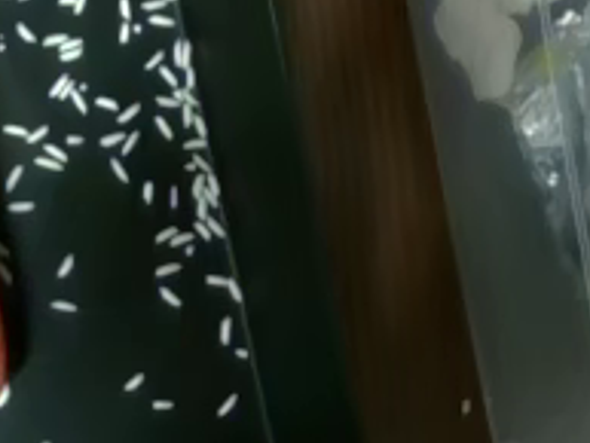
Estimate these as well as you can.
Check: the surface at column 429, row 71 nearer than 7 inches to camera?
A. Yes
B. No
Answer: B. No
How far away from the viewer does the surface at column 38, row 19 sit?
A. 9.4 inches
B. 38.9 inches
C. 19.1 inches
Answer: A. 9.4 inches
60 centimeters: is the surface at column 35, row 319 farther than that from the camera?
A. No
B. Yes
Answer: A. No
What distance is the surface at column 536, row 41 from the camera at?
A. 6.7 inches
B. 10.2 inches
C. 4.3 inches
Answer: B. 10.2 inches
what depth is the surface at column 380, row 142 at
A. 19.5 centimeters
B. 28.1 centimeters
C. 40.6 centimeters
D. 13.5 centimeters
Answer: B. 28.1 centimeters
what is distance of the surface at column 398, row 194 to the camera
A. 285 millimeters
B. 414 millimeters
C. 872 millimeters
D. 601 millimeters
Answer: A. 285 millimeters
